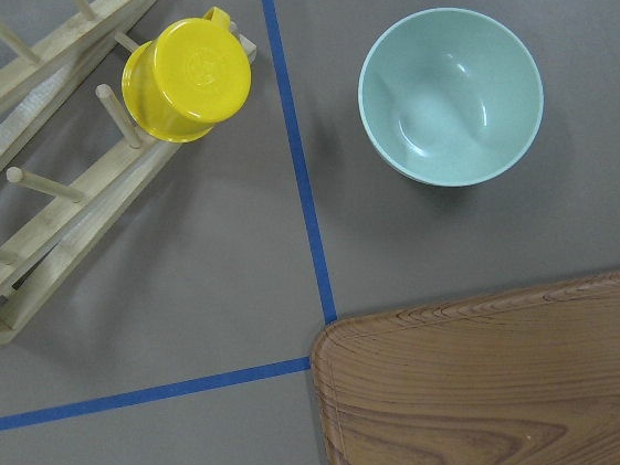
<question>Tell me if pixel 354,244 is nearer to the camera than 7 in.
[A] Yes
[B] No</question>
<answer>B</answer>
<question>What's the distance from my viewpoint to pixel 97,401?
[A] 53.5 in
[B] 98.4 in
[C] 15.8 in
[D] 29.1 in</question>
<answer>C</answer>
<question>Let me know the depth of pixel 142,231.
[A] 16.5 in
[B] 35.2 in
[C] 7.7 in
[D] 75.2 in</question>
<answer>A</answer>
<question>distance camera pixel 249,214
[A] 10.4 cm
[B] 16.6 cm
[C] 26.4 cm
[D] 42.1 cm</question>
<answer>D</answer>
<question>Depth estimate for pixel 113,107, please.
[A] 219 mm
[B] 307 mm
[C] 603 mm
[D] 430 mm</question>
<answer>B</answer>
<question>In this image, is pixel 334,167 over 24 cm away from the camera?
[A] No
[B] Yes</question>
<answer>B</answer>
